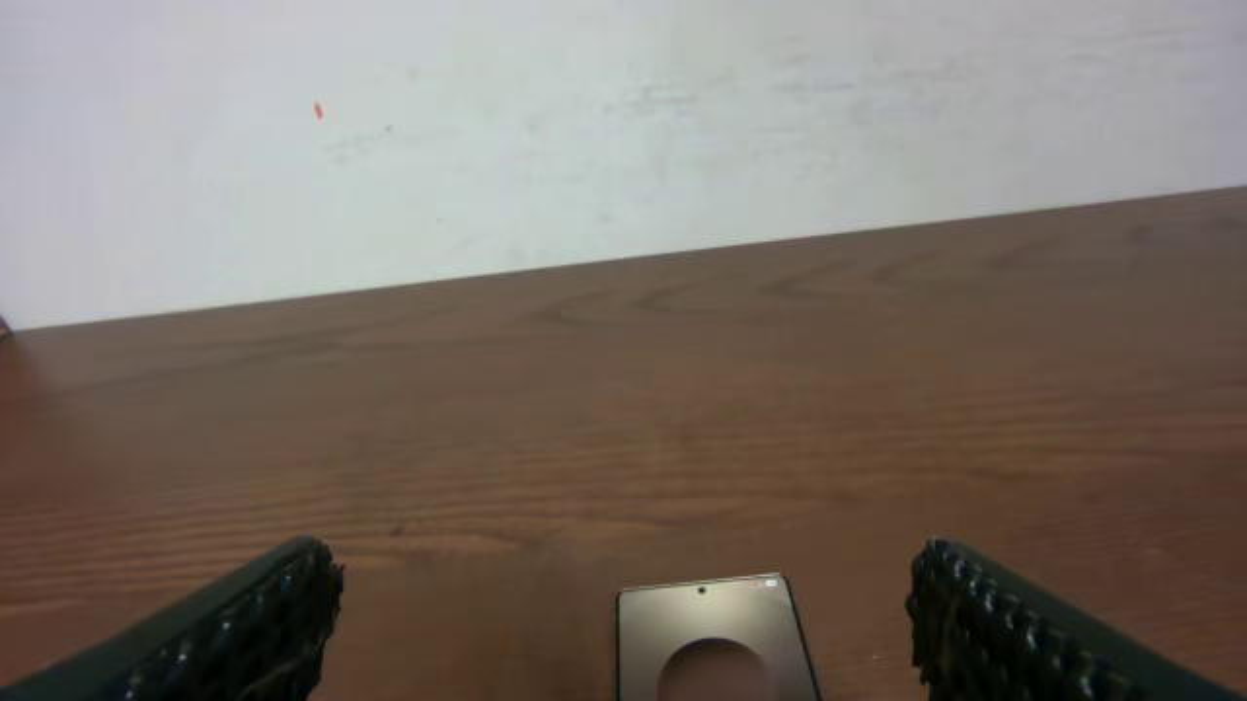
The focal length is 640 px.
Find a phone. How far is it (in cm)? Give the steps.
Position in the image: (708, 633)
Opposite edges: (616, 637), (803, 637)
Size in the image = 803 - 616 = 187 px
Physical size ≈ 7.5 cm
Distance = focal length × physical size / size in the image = 640 × 7.5 / 187 = 25.7 cm
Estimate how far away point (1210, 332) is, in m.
0.417
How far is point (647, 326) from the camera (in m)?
0.490
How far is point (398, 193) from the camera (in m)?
0.548
